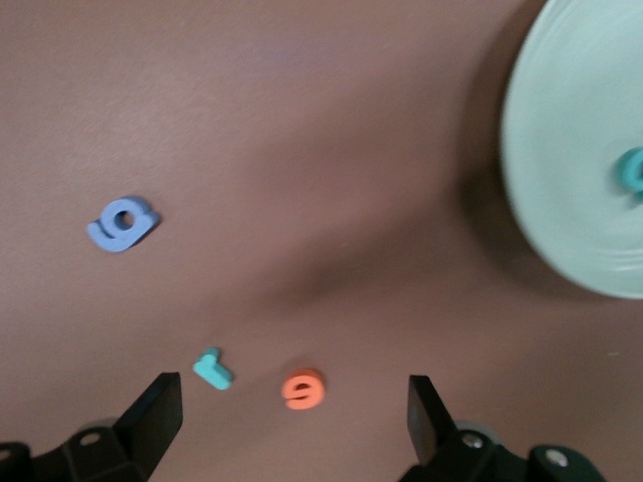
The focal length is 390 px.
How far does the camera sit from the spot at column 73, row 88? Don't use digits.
Twenty centimetres
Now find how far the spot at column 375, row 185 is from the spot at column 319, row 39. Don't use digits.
Eight centimetres
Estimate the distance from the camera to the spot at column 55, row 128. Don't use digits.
Twenty centimetres
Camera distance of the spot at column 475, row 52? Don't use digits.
Twenty centimetres
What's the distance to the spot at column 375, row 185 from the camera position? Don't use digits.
Twenty-two centimetres
